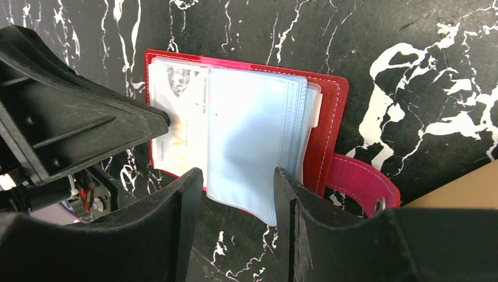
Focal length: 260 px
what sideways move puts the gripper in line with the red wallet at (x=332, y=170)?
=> Right: 2.1 in
